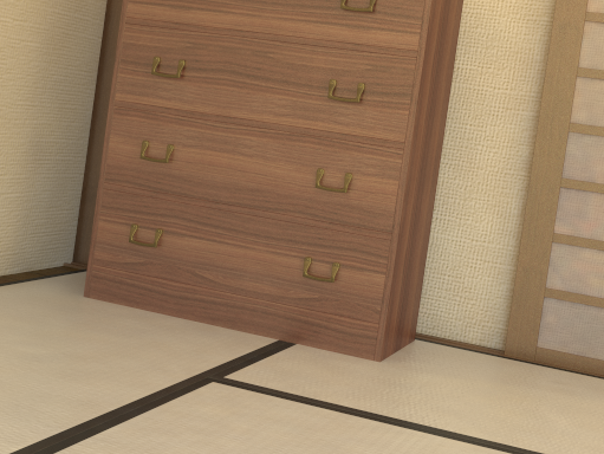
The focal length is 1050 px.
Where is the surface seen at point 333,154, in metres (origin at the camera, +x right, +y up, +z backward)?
(0.10, 0.22, -3.13)

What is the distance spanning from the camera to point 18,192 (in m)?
3.68

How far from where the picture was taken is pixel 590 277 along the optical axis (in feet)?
11.0

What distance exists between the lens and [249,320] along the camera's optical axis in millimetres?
3259

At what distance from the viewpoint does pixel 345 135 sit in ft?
10.2

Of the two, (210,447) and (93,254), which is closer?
(210,447)

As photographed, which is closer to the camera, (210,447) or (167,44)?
(210,447)

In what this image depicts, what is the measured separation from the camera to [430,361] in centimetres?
322

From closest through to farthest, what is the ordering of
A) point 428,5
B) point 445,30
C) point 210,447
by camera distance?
point 210,447 < point 428,5 < point 445,30

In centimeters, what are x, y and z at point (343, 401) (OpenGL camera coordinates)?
(10, -43, -265)

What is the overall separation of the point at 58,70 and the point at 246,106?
2.97 feet

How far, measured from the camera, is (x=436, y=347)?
3.44 m

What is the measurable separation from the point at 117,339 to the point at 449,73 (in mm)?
1332

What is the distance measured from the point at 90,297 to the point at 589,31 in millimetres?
1830

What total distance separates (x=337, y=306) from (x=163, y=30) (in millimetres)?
1033

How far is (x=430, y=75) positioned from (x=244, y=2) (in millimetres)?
620

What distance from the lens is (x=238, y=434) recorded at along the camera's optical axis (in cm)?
228

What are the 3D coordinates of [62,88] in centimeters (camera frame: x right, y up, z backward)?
(-87, 51, -380)

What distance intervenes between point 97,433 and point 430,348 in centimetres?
149

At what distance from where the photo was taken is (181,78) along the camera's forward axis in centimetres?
330

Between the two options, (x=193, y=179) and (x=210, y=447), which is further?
(x=193, y=179)

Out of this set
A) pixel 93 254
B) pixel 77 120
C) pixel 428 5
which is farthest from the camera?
pixel 77 120

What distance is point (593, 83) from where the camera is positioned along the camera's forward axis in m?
3.32
